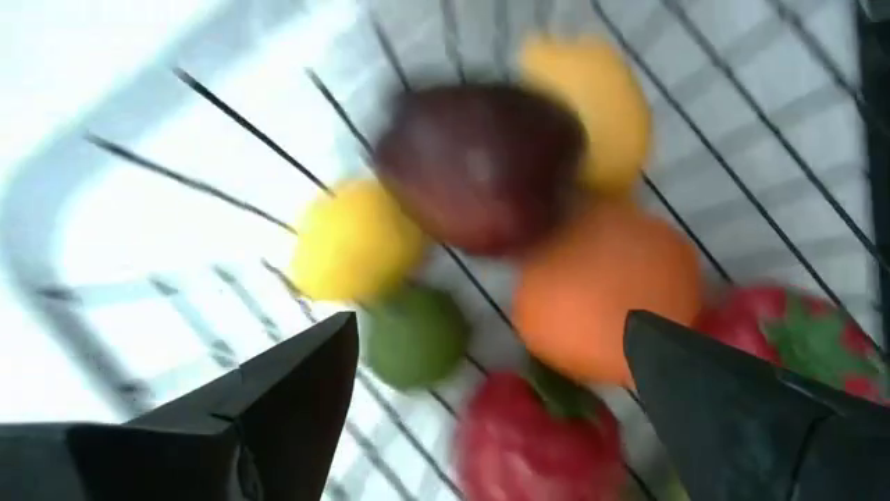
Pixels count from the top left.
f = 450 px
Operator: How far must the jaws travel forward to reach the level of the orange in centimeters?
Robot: 6.7 centimetres
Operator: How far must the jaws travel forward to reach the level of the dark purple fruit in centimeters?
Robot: 5.9 centimetres
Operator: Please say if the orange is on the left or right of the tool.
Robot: right
